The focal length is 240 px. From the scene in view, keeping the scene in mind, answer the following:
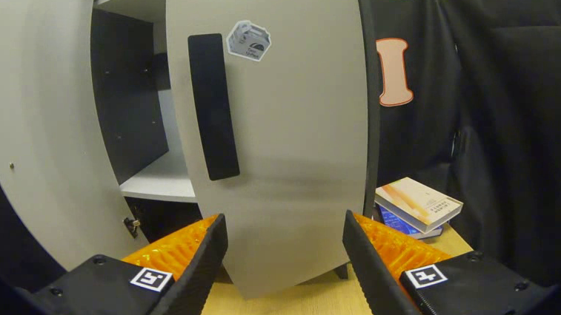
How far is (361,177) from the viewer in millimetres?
337

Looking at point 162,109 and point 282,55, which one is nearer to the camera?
point 282,55

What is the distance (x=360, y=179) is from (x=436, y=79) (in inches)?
30.40

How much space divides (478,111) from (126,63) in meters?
1.176

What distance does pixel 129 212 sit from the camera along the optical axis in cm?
43.1

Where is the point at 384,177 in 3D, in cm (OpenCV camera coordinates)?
(43.5, 10.7, 91.8)

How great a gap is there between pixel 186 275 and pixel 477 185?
41.93 inches

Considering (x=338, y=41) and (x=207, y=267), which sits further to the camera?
(x=338, y=41)

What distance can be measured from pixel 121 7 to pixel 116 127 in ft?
1.008

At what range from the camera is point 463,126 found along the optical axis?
765 millimetres

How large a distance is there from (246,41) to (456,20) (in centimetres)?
93.8

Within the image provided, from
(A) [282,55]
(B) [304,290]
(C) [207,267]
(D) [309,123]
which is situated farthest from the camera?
(B) [304,290]

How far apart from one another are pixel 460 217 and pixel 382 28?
969mm

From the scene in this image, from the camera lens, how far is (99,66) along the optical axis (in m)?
0.337

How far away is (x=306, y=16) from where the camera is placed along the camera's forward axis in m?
0.227

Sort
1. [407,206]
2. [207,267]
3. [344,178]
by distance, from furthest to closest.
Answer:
[407,206] → [344,178] → [207,267]

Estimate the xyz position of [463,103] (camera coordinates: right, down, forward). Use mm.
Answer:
(761, -216, 732)

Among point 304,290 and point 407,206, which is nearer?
point 304,290

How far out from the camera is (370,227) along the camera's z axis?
127mm

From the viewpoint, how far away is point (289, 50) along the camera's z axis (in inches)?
9.33

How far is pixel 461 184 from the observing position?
78.6 cm

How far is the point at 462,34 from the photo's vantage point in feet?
1.918

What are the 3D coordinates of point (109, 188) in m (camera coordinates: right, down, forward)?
(-0.342, 0.088, 0.380)
